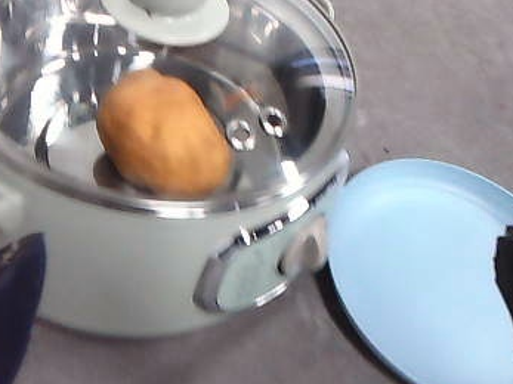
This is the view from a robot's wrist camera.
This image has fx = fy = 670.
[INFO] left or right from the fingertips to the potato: left
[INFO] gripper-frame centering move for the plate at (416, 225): 11 cm right, 19 cm down
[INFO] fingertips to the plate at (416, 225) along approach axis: 34 cm
